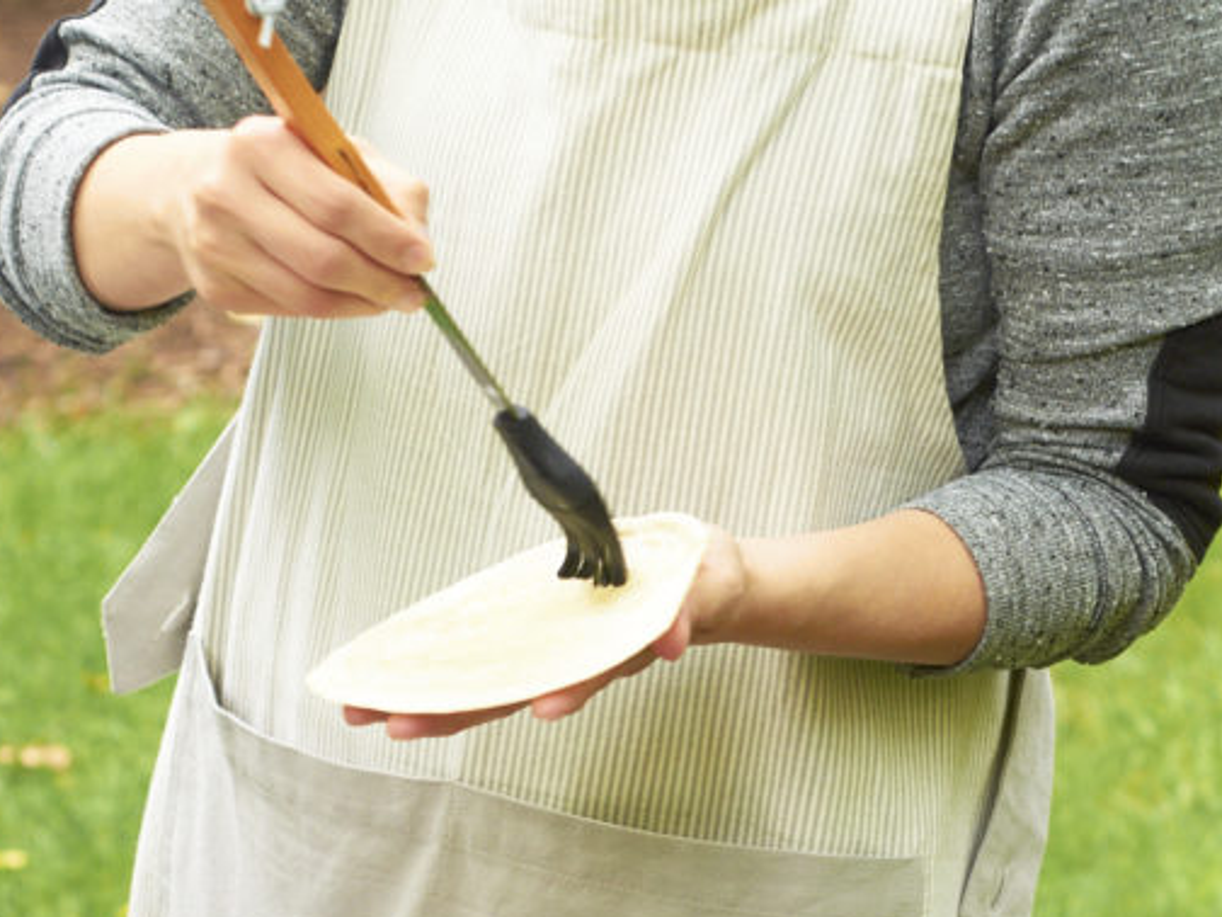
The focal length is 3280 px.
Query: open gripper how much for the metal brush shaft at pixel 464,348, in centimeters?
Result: 0.6 cm
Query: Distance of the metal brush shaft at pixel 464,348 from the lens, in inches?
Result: 47.6 in
